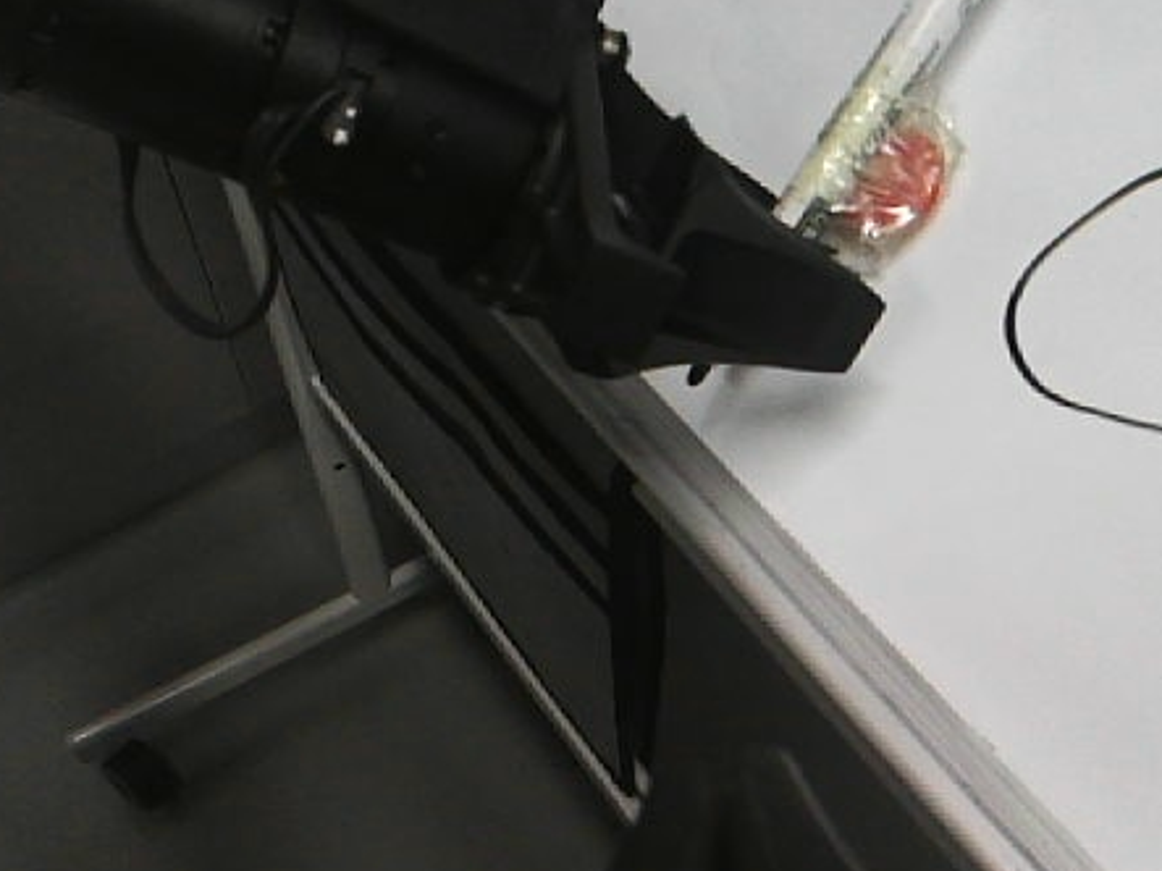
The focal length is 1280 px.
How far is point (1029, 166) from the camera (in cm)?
32.5
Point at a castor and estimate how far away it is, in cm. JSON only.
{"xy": [145, 756], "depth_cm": 119.5}
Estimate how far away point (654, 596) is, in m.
0.586
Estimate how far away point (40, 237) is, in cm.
104.4
